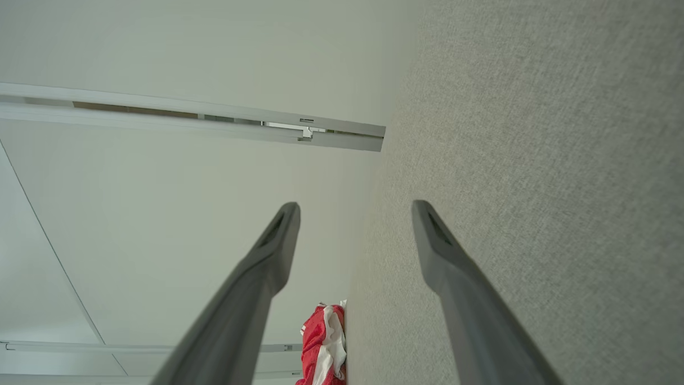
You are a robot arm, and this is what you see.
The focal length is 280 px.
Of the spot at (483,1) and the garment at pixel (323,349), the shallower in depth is the spot at (483,1).
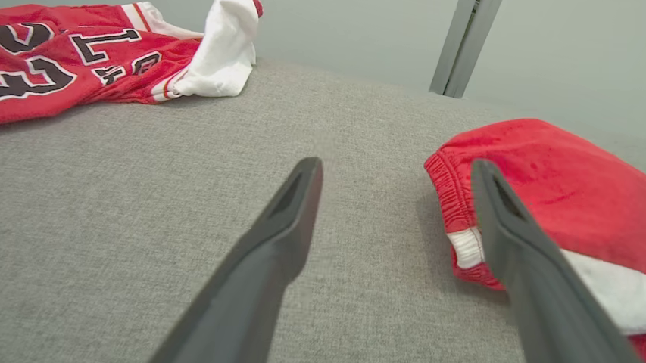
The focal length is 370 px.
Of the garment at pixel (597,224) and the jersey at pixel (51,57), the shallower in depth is the garment.
